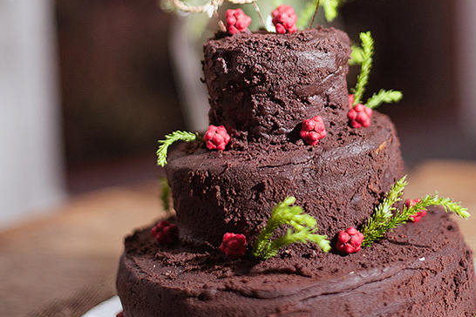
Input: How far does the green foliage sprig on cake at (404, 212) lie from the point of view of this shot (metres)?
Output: About 0.90m.
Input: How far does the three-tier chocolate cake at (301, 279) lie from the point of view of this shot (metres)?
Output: About 0.84m.
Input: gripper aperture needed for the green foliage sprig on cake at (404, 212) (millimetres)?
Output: About 29mm.
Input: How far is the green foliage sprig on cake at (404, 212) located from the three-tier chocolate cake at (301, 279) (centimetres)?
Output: About 10cm.
